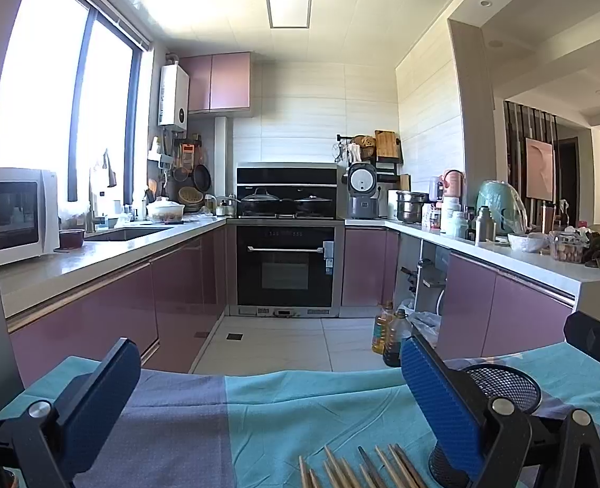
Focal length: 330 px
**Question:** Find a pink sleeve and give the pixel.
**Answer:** I don't see a pink sleeve.

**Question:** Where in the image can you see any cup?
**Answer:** (504, 387)

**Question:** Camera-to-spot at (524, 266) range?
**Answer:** It's about 0.82 metres away.

